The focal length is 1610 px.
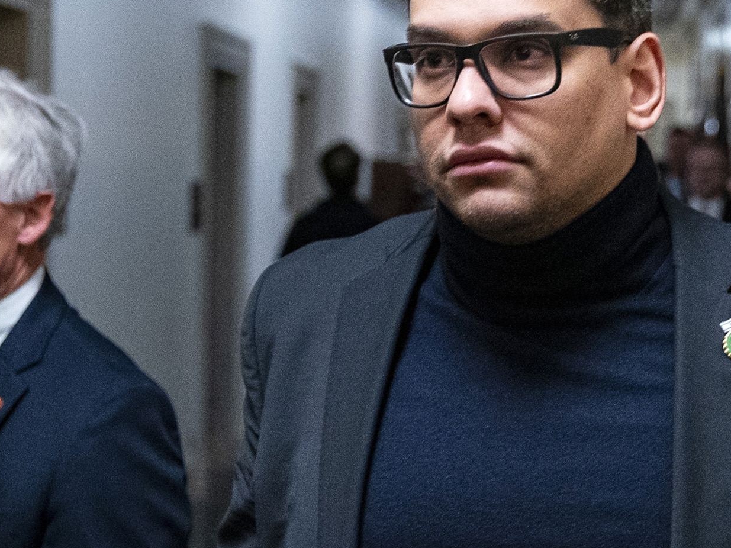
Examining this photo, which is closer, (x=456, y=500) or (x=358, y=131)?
(x=456, y=500)

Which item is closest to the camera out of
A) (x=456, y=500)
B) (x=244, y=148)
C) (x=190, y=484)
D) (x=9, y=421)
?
(x=456, y=500)

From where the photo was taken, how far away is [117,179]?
7263mm

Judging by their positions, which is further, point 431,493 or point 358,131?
point 358,131

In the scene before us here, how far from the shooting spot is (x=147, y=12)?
7.82 meters

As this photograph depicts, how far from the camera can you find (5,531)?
2.02 m

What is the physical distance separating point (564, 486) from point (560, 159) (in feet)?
1.02

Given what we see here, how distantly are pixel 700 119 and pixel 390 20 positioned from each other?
153 inches

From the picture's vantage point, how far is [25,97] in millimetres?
2417

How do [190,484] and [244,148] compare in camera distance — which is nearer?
[190,484]

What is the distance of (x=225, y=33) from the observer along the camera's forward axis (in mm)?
9455

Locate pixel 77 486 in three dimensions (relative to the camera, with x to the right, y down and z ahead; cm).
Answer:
(-36, 27, 202)

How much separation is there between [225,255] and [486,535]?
28.2 feet

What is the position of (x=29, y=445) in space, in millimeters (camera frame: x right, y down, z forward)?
(-429, 220, 2065)

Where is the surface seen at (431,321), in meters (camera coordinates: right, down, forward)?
(0.07, 0.05, 1.68)

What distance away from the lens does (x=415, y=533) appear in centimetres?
155

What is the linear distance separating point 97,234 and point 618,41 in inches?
217

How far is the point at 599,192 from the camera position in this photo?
5.15ft

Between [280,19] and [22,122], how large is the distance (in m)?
9.16

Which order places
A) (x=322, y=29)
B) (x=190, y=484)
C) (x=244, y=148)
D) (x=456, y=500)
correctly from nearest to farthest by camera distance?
(x=456, y=500)
(x=190, y=484)
(x=244, y=148)
(x=322, y=29)

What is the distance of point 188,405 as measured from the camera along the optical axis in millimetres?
8724

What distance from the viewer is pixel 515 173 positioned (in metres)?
1.51

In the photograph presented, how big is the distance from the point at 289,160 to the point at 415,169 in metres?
2.65
